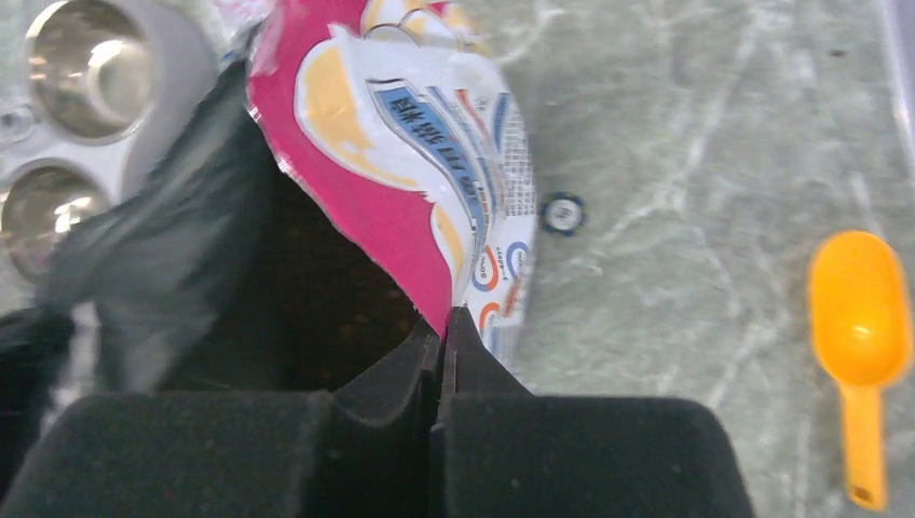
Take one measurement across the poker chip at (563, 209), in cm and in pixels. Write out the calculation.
Actual size ≈ 3.6 cm
Edge pixels: (559, 234), (567, 194)
Apparent size = sqrt((567 - 559)^2 + (234 - 194)^2) = 41 px
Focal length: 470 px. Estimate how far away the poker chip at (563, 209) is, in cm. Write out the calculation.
Depth = focal length * actual size / apparent size = 470 * 3.6 / 41 = 41.3 cm
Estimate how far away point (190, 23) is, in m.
0.446
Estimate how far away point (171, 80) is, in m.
0.415
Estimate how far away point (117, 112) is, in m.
0.453
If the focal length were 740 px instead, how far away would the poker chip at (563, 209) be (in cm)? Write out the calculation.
Depth = focal length * actual size / apparent size = 740 * 3.6 / 41 = 65.0 cm
